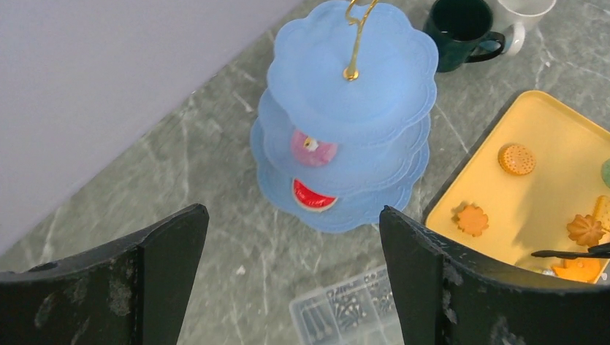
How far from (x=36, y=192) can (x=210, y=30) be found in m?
0.34

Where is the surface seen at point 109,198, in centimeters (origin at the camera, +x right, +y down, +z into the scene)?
(-30.2, 4.0, 48.4)

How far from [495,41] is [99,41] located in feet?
1.74

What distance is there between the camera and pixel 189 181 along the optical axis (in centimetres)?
48.7

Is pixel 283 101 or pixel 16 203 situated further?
pixel 16 203

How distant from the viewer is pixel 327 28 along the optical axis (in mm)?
311

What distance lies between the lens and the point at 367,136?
27.7 centimetres

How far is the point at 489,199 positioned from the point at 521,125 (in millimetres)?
135

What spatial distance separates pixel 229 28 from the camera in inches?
19.54

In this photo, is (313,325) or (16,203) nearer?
(313,325)

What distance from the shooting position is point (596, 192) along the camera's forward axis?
46.0 centimetres

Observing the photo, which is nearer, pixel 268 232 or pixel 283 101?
pixel 283 101

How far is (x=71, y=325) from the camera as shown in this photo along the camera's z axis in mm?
64

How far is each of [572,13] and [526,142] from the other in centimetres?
26.9

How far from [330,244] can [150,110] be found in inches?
13.60

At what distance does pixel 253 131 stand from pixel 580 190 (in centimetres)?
49.8

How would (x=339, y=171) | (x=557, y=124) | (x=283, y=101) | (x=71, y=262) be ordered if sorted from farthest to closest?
1. (x=557, y=124)
2. (x=339, y=171)
3. (x=283, y=101)
4. (x=71, y=262)

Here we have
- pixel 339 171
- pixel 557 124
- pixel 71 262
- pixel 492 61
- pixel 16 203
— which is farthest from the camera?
pixel 492 61

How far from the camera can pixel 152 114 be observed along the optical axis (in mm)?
497

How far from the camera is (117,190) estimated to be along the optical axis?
487mm

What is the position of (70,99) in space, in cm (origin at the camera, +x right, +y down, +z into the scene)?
(-29.2, -9.1, 38.8)

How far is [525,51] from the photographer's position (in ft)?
1.73

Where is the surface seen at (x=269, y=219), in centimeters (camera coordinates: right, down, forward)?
(-5.3, 7.0, 46.7)
